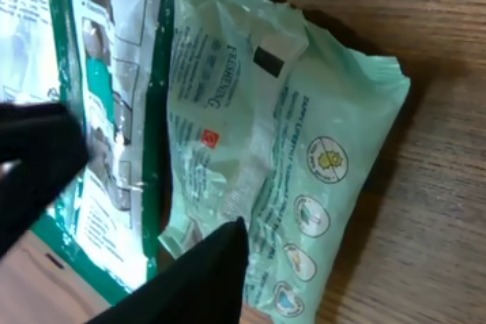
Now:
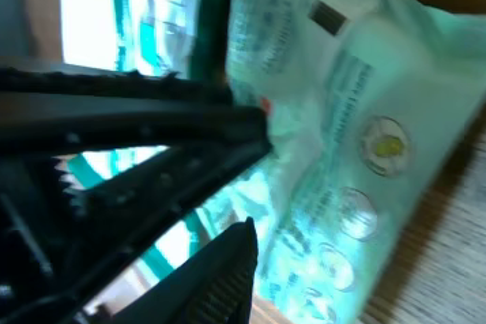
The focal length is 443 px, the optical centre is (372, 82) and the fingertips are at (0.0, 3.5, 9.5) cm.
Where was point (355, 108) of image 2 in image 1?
[301, 131]
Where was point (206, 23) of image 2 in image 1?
[159, 62]
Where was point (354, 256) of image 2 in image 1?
[313, 251]
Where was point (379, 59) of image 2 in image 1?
[314, 91]
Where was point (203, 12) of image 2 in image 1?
[157, 52]
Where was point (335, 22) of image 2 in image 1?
[275, 65]
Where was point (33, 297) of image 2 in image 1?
out of view
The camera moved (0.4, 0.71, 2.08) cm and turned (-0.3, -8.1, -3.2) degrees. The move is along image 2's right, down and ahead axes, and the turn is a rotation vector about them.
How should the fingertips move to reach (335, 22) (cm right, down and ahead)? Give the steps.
In image 1: (275, 65)
Lens distortion: small
With the camera's turn undone = (275, 65) rotated by (0.3, 8.1, 3.2) degrees = (340, 59)
Disparity in y = 59 - 22 = 37 px
Pixels from centre = 59 - 82 = -23 px
Depth = (focal length * move down - pixels from centre * move ahead) / disparity = (443 * 0.71 - (-23) * 2.08) / 37 = (314.53 - (-47.84)) / 37 = 362.37 / 37 = 9.8 cm
Right of the camera = (x - centre x) * depth / focal length = (335 - 372) * 9.8 / 443 = -0.8 cm
Down from the camera = (y - centre y) * depth / focal length = (22 - 82) * 9.8 / 443 = -1.3 cm
From the fingertips = (right, down, depth) - fingertips = (-0.8, -1.3, 9.8) - (0.0, 3.5, 9.5) = (-0.8, -4.8, 0.3) cm
Would the fingertips close on that exact spot? no
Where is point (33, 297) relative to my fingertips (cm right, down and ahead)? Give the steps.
In image 1: out of view, so can't triangulate
Depth: about 10.5 cm
Right of the camera: about -8.2 cm
Down from the camera: about 5.2 cm
From the fingertips = (right, down, depth) - fingertips = (-8.2, 5.2, 10.5) - (0.0, 3.5, 9.5) = (-8.2, 1.7, 1.0) cm
Would the fingertips close on that exact spot? no
